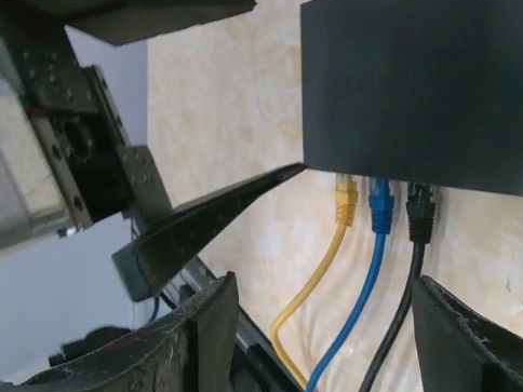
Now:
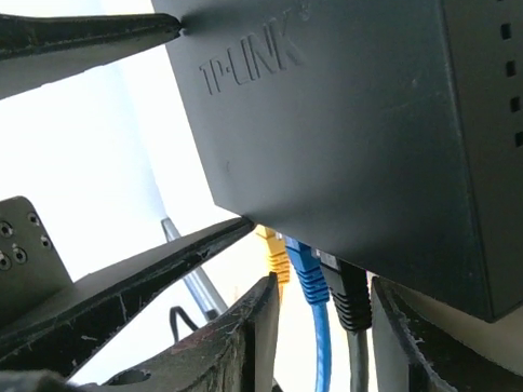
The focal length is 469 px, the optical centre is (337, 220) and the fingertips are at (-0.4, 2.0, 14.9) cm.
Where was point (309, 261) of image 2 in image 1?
[388, 204]
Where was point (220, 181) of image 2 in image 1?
[321, 151]
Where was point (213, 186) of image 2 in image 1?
[310, 153]
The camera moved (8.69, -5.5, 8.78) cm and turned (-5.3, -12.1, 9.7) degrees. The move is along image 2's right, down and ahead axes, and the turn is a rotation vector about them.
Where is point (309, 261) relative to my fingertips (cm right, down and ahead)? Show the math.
Same point in image 1: (388, 204)
Lens distortion: small
With the camera's turn undone = (388, 204) rotated by (5.3, 12.1, -9.7) degrees = (485, 141)
Disparity in x = 485 - 309 = 176 px
Pixels from centre = 485 - 337 = 148 px
Depth = (focal length * move right - pixels from centre * move ahead) / disparity = (469 * 8.69 - 148 * 8.78) / 176 = (4075.61 - 1299.44) / 176 = 2776.17 / 176 = 15.8 cm
Right of the camera = (x - centre x) * depth / focal length = (309 - 337) * 15.8 / 469 = -0.9 cm
Down from the camera = (y - centre y) * depth / focal length = (261 - 220) * 15.8 / 469 = 1.4 cm
Offset = (right, down, depth) - fingertips = (-0.9, 1.4, 15.8) - (-0.4, 2.0, 14.9) = (-0.5, -0.6, 0.9) cm
Between the fingers? maybe
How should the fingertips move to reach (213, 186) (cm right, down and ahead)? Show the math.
Same point in image 1: (310, 153)
Lens distortion: small
With the camera's turn undone = (310, 153) rotated by (5.3, 12.1, -9.7) degrees = (395, 105)
Disparity in x = 395 - 213 = 182 px
Pixels from centre = 395 - 337 = 58 px
Depth = (focal length * move right - pixels from centre * move ahead) / disparity = (469 * 8.69 - 58 * 8.78) / 182 = (4075.61 - 509.24) / 182 = 3566.37 / 182 = 19.6 cm
Right of the camera = (x - centre x) * depth / focal length = (213 - 337) * 19.6 / 469 = -5.2 cm
Down from the camera = (y - centre y) * depth / focal length = (186 - 220) * 19.6 / 469 = -1.4 cm
Offset = (right, down, depth) - fingertips = (-5.2, -1.4, 19.6) - (-0.4, 2.0, 14.9) = (-4.8, -3.4, 4.7) cm
Between the fingers? no
